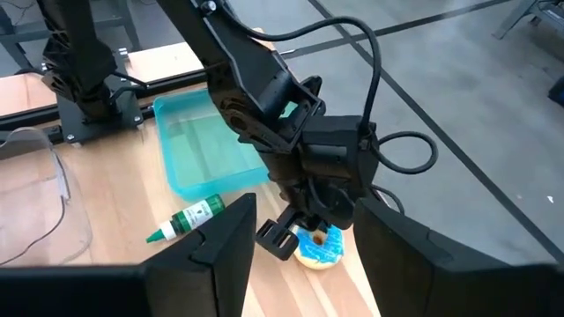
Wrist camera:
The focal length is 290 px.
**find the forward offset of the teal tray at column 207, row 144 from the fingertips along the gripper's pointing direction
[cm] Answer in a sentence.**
The along-axis distance from the fingertips to the teal tray at column 207, row 144 works out to 40.9 centimeters.

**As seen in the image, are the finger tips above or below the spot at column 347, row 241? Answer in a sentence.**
In the image, the finger tips are above the spot at column 347, row 241.

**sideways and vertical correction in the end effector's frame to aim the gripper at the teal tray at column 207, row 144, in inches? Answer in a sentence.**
The in-plane displacement from the gripper axis to the teal tray at column 207, row 144 amounts to 5.8 inches left and 4.3 inches down.

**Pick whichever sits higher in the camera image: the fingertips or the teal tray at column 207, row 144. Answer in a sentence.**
The teal tray at column 207, row 144 is higher in the camera image.

